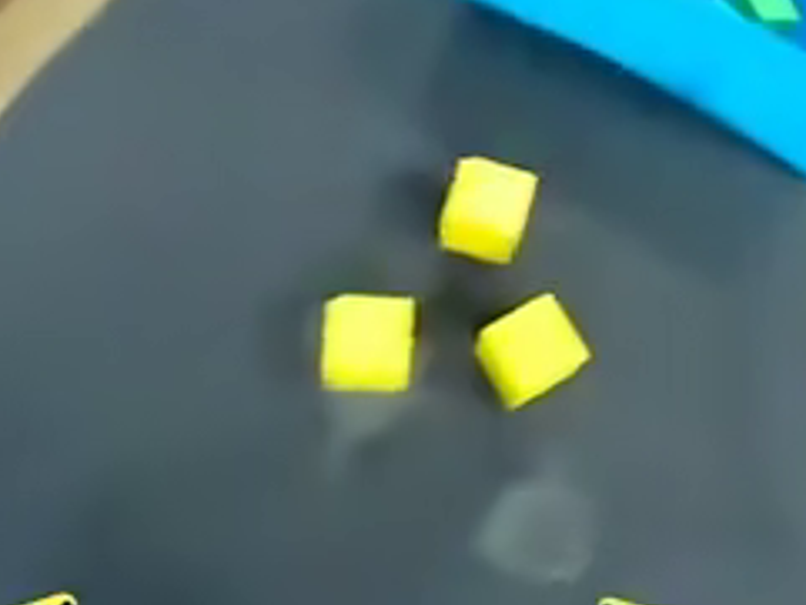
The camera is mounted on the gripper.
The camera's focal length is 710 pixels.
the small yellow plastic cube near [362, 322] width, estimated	3.4 cm.
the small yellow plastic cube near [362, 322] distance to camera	27.1 cm.
